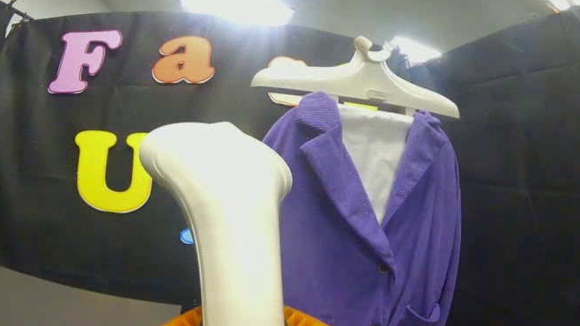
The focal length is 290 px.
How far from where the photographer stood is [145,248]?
0.814m

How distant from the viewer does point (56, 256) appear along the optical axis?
68.6cm

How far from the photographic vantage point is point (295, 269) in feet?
1.198

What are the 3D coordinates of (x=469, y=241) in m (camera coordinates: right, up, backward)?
(0.560, -0.255, -0.730)

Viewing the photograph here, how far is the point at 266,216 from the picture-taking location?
0.123 m

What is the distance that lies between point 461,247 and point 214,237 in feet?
2.941

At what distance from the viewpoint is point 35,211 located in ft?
2.211

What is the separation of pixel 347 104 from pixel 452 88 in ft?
2.463

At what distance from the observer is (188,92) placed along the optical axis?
932mm

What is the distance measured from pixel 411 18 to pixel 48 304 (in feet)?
10.710

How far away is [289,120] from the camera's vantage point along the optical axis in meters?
0.406

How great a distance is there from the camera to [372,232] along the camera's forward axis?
367mm

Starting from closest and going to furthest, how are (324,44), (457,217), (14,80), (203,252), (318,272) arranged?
(203,252) → (318,272) → (457,217) → (14,80) → (324,44)

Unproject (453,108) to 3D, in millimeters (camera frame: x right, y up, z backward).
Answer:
(322, 124, -492)

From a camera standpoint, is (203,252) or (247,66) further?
(247,66)

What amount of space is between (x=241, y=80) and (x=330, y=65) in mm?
380

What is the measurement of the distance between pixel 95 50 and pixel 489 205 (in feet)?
4.698

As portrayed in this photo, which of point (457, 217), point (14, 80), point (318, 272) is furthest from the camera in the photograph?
point (14, 80)

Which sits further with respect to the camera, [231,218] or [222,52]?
[222,52]

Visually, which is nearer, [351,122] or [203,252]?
[203,252]

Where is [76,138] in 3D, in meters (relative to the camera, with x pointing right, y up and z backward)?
(-0.699, 0.108, -0.766)

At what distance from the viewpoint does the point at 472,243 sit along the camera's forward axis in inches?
28.09

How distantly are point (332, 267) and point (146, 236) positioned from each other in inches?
27.38
